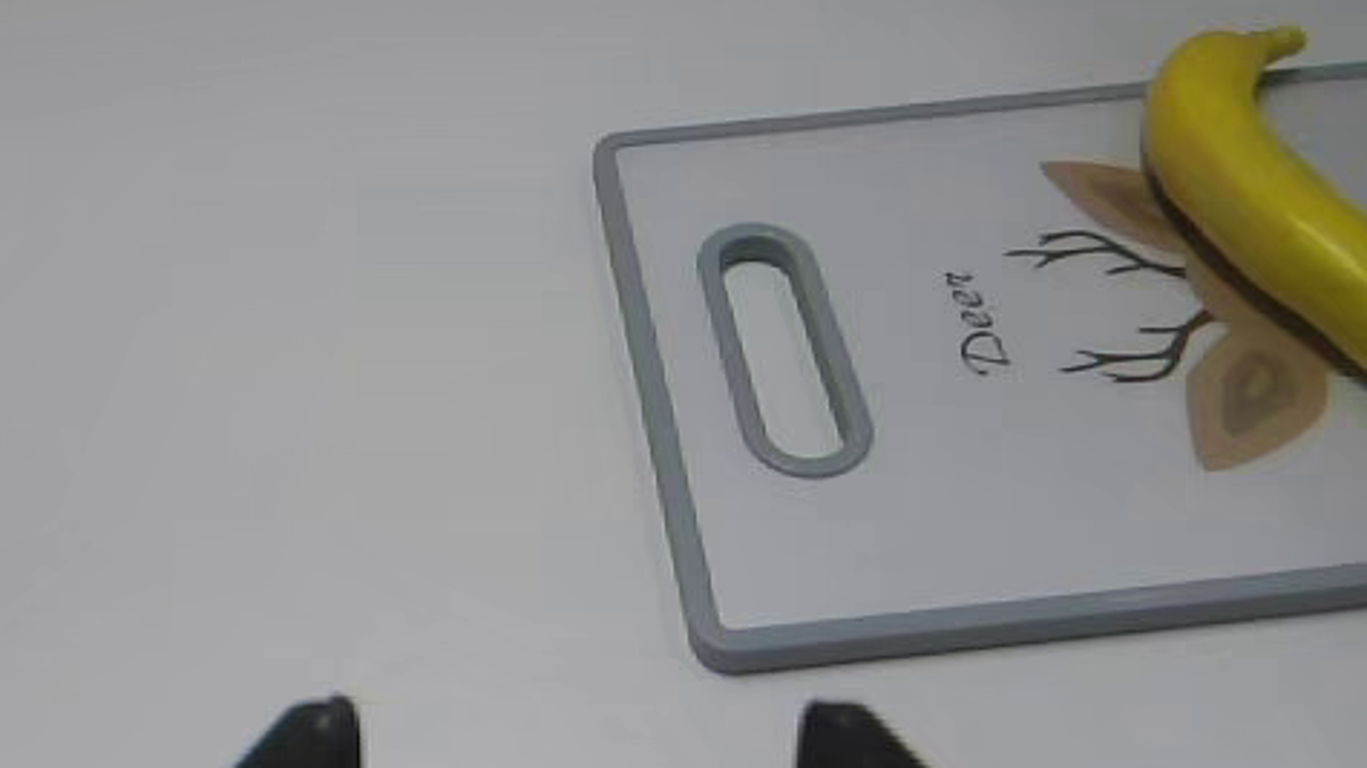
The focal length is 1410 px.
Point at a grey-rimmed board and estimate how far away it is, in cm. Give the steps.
Position in the image: (1095, 447)
Opposite edges: (643, 407), (1310, 336)
Apparent size = √((1310 - 643)² + (407 - 336)²) = 671 px
Actual size ≈ 21.3 cm
Distance from the camera = focal length × actual size / apparent size = 1410 × 21.3 / 671 = 44.8 cm
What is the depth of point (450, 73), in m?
0.56
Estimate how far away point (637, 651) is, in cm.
38.9
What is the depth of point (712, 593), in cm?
39.1
